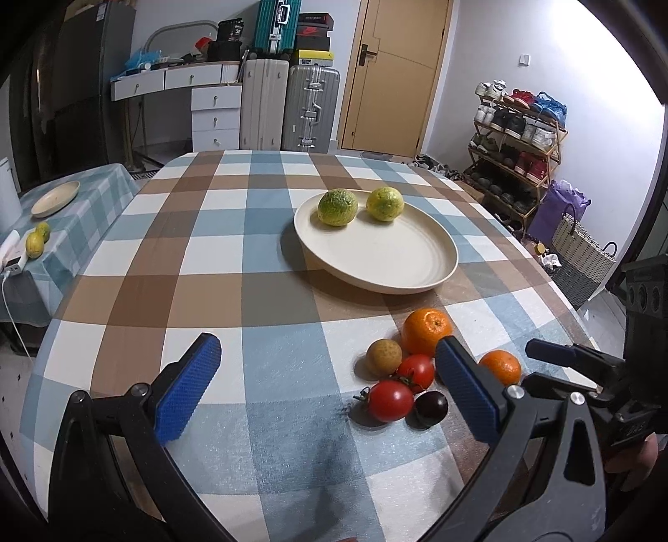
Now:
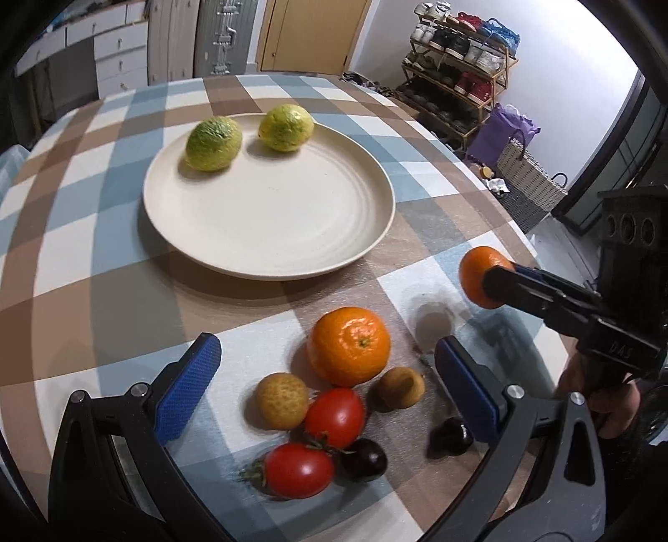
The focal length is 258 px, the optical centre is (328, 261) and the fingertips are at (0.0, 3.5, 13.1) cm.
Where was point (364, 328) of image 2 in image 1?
[438, 316]
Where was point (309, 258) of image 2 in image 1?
[401, 286]
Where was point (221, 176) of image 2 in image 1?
[341, 230]
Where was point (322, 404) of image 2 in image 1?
[410, 359]
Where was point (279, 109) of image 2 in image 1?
[382, 189]
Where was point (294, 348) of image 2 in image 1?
[390, 335]
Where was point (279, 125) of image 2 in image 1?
[382, 201]
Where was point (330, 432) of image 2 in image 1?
[415, 373]
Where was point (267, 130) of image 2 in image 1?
[373, 204]
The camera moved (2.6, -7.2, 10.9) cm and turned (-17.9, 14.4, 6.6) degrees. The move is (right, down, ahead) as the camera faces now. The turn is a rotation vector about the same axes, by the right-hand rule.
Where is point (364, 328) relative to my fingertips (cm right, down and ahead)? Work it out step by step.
Same point in image 1: (438, 316)
Lens distortion: small
With the camera's turn undone = (438, 316) rotated by (17.9, -14.4, -6.6) degrees = (367, 225)
Shift in y = 225 − 328 = -103 px
Pixels from centre = 225 − 261 = -36 px
Depth = (focal length × move down − pixels from centre × move ahead) / shift = (258 × (-7.2) − (-36) × 10.9) / (-103) = (-1857.6 − (-392.4)) / (-103) = -1465.2 / (-103) = 14.2 cm
Right of the camera ≈ 2.1 cm
Down from the camera ≈ 3.9 cm
From the fingertips = (right, down, depth) − fingertips = (2.1, 3.9, 14.2) − (0.0, 3.5, 13.1) = (2.1, 0.4, 1.1) cm
Is that point where the fingertips would close? maybe
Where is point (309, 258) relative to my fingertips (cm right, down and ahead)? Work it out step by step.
Same point in image 1: (401, 286)
Lens distortion: small
With the camera's turn undone = (401, 286) rotated by (17.9, -14.4, -6.6) degrees = (332, 200)
Shift in y = 200 − 258 = -58 px
Pixels from centre = 200 − 261 = -61 px
Depth = (focal length × move down − pixels from centre × move ahead) / shift = (258 × (-7.2) − (-61) × 10.9) / (-58) = (-1857.6 − (-664.9)) / (-58) = -1192.7 / (-58) = 20.6 cm
Right of the camera = (x − centre x) × depth / focal length = (309 − 328) × 20.6 / 258 = -1.5 cm
Down from the camera = (y − centre y) × depth / focal length = (258 − 261) × 20.6 / 258 = -0.2 cm
From the fingertips = (right, down, depth) − fingertips = (-1.5, -0.2, 20.6) − (0.0, 3.5, 13.1) = (-1.5, -3.7, 7.5) cm
Is that point where the fingertips would close? no
